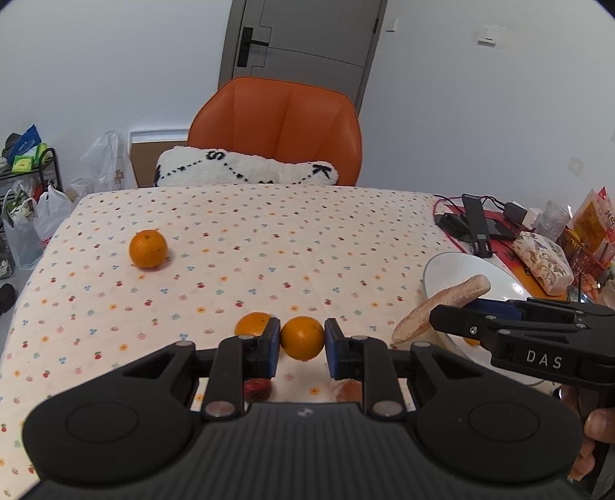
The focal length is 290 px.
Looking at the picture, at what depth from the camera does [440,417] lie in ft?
0.172

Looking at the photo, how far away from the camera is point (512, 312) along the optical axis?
167 mm

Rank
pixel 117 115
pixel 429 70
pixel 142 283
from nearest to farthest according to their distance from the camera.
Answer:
pixel 142 283 → pixel 429 70 → pixel 117 115

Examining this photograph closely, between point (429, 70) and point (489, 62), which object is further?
point (429, 70)

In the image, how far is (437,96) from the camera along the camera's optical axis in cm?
105.5

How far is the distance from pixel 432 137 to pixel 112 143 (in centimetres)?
153.7

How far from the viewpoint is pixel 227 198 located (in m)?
0.418

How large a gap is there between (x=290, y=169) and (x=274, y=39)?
1.089 meters

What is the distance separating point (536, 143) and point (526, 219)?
1.209ft

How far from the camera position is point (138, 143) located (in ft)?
4.130

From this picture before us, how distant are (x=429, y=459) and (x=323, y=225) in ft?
1.224

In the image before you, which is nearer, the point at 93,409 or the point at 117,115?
the point at 93,409

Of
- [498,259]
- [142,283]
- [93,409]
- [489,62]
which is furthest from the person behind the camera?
[489,62]

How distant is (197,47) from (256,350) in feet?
5.286

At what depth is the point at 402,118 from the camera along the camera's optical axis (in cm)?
130.2

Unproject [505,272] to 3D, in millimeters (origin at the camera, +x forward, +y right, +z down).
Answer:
(334, 286, 22)

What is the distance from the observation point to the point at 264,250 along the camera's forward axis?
333mm

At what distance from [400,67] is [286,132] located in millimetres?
998

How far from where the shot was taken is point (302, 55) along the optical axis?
1317 millimetres

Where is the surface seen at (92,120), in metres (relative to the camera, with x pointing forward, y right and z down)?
(1.123, -1.176, -0.758)

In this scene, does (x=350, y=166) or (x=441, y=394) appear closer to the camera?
(x=441, y=394)

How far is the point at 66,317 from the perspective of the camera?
0.196m

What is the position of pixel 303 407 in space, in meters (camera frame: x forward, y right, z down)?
(0.060, 0.000, 0.035)
